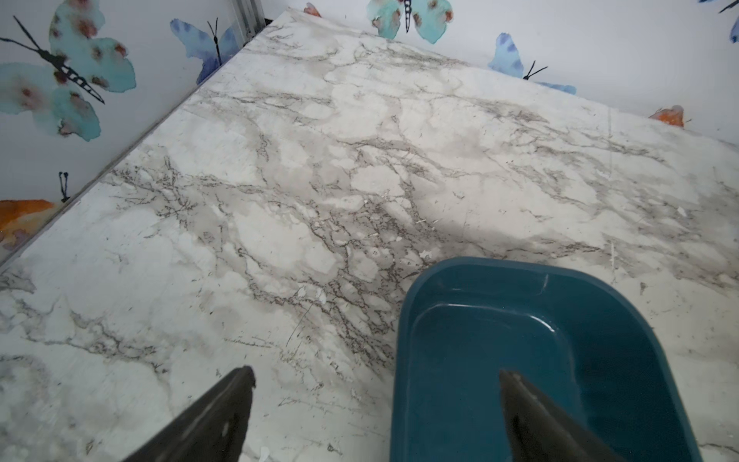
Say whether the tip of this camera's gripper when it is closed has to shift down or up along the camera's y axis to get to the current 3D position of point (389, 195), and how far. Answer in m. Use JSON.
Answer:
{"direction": "up", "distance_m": 0.091}

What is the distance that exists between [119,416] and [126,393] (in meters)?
0.013

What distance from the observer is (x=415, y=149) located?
0.306 m

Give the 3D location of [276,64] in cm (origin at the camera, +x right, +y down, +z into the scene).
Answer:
(-13.5, -22.4, 36.2)

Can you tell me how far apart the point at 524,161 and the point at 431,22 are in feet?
0.760

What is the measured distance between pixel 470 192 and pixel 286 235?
19.8cm

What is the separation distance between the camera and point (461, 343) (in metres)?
0.215

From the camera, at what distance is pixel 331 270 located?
0.784 feet

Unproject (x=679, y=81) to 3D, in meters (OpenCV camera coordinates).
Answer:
(0.382, -0.181, 0.323)

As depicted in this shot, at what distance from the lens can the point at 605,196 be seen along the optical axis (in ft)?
0.959

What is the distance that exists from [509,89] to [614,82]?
13.3cm

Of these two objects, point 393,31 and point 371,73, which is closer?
point 371,73

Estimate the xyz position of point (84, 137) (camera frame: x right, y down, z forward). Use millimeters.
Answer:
(-343, -109, 308)

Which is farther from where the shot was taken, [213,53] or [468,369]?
[213,53]

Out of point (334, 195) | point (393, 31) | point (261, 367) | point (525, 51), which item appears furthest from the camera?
point (393, 31)

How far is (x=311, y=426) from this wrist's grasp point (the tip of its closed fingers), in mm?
130

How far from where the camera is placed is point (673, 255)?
0.868 feet

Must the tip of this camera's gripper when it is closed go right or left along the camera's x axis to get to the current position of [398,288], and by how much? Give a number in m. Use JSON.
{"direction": "right", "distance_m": 0.023}

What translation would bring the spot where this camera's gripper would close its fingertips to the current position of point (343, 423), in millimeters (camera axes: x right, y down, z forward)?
(-22, 79, 95)

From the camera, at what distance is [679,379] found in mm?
219

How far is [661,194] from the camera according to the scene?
0.978ft

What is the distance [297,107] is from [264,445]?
324mm

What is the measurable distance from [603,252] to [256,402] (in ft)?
1.122

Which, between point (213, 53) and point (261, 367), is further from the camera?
point (213, 53)

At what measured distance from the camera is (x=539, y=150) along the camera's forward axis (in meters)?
0.317

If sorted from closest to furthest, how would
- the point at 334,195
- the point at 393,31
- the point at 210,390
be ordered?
1. the point at 210,390
2. the point at 334,195
3. the point at 393,31

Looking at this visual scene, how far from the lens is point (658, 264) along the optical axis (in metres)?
0.259
